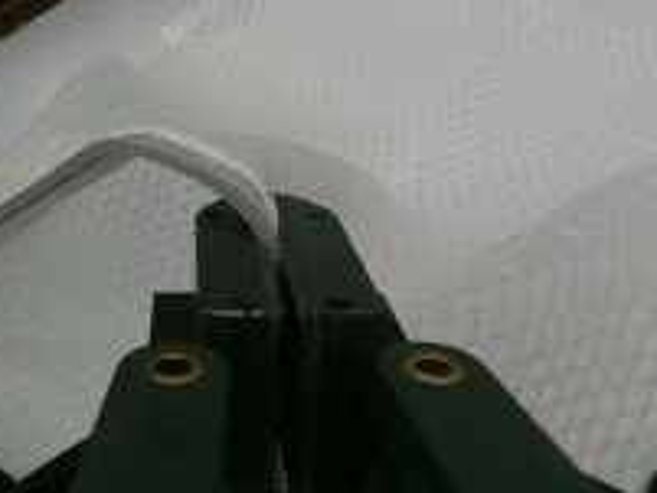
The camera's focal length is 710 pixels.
Input: Need depth of the surface at [400, 210] from the camera. Report lengths in mm.
Output: 252
Input: how far is the surface at [106, 413] from the surface at [279, 328] in real life
Report lengths in mm.
Output: 26
Input: From the camera, how far is the surface at [452, 184]? Report lengths in mm.
Output: 262
